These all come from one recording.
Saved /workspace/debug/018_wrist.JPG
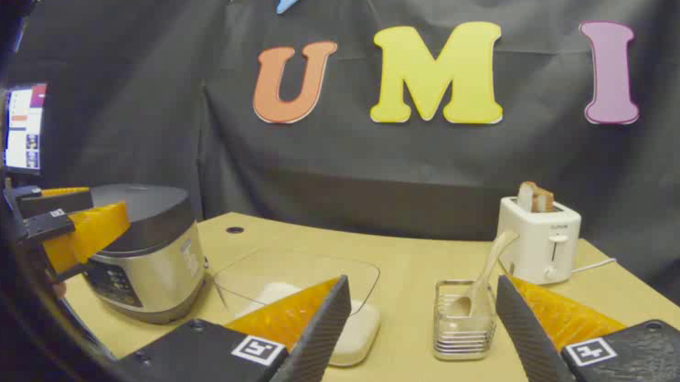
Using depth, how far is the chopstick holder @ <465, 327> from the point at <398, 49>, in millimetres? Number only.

763

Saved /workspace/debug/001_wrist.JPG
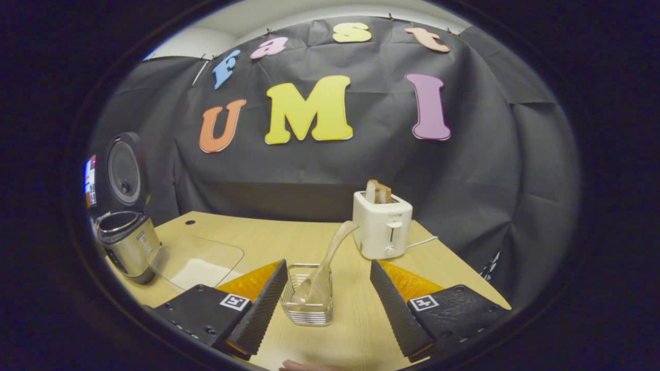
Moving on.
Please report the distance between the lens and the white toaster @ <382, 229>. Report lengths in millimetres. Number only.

368

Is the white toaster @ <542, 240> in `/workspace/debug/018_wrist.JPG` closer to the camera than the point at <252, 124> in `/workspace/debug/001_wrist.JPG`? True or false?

true

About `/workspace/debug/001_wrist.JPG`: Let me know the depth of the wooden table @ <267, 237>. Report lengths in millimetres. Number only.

511

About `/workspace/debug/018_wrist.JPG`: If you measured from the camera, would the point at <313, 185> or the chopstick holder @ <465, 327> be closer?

chopstick holder @ <465, 327>

